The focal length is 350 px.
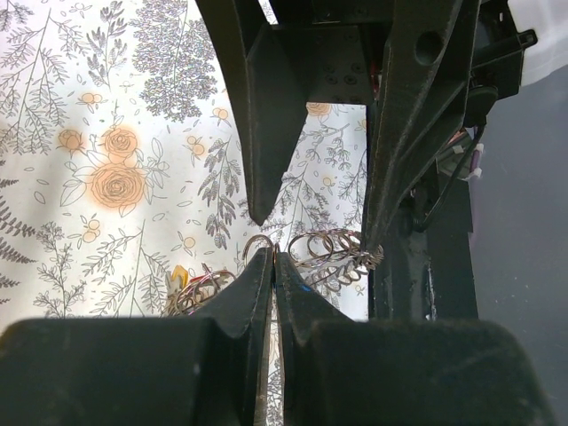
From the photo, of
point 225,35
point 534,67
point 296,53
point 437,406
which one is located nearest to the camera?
point 437,406

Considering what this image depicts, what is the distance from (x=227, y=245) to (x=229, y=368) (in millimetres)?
261

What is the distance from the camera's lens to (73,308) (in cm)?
25.3

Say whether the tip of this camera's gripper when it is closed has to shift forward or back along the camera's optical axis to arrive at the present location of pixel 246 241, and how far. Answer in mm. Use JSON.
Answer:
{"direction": "forward", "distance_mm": 158}

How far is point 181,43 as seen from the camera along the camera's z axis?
0.356 m

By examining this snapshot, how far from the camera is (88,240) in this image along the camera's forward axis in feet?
0.889

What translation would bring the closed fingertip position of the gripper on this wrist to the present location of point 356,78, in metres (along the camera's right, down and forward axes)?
(0.040, -0.085, 0.020)

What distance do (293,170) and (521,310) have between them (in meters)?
0.287

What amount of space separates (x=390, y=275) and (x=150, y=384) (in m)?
0.334

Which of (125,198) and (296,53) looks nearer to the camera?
(296,53)

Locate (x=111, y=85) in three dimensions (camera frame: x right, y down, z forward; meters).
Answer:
(-0.153, -0.121, 0.319)

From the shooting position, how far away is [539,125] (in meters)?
0.482

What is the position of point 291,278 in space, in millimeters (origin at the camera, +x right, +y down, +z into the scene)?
(4, 19, 107)

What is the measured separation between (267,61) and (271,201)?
6.5 centimetres

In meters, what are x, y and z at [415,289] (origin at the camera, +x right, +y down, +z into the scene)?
(0.136, 0.072, 0.340)

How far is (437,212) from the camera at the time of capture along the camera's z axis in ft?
1.141

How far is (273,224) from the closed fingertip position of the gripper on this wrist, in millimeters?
171

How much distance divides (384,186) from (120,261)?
22.1 centimetres

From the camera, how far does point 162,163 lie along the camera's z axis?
12.16 inches

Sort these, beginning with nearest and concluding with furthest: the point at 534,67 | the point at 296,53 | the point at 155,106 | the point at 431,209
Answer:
1. the point at 296,53
2. the point at 534,67
3. the point at 155,106
4. the point at 431,209

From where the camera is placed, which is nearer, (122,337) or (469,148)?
(122,337)

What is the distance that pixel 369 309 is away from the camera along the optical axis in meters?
0.322

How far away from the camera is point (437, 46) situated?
0.108m

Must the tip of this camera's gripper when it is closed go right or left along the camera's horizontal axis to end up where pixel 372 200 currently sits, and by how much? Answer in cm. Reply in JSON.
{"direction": "right", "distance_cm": 3.8}

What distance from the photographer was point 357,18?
13.9 centimetres

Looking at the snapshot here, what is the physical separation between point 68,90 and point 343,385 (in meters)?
0.359

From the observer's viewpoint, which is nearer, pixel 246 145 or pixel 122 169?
pixel 246 145
